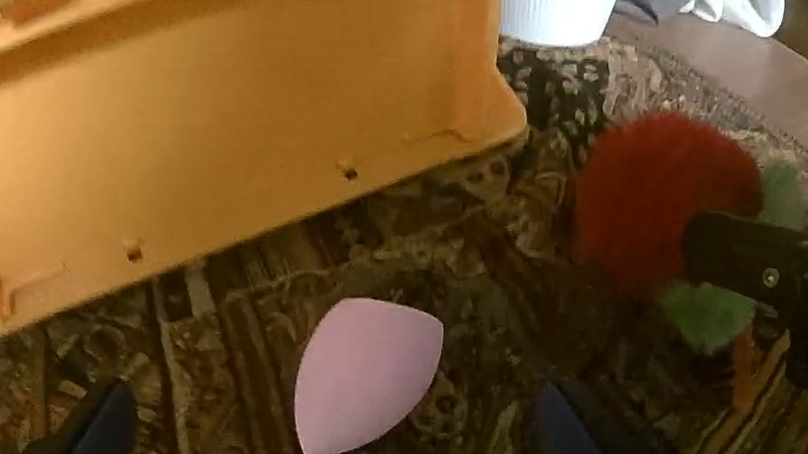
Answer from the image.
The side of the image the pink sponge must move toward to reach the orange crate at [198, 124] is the left.
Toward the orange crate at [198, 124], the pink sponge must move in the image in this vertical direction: up.
